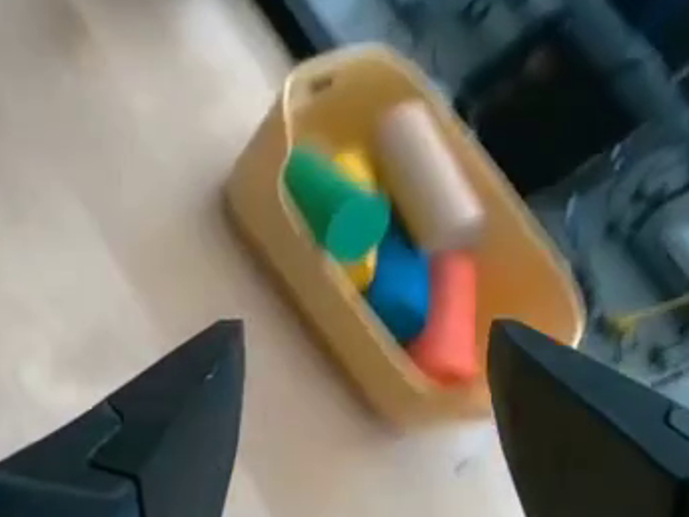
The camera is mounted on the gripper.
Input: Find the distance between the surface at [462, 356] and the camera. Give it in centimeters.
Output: 27.9 centimeters
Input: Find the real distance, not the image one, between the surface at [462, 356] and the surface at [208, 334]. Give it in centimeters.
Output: 19.7 centimeters
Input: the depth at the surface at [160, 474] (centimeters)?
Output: 6.5 centimeters
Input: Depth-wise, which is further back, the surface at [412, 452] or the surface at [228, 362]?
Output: the surface at [412, 452]
